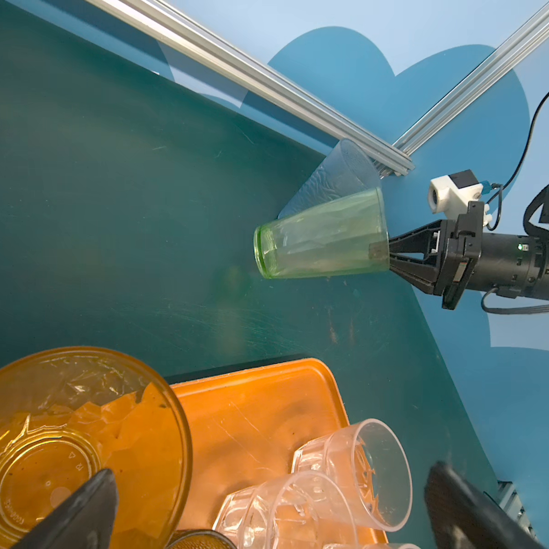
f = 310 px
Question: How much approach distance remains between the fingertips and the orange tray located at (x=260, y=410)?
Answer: roughly 18.0 centimetres

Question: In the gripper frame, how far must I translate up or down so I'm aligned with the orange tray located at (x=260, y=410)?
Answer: down 15.0 centimetres

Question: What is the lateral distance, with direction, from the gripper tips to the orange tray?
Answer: left 0.8 centimetres

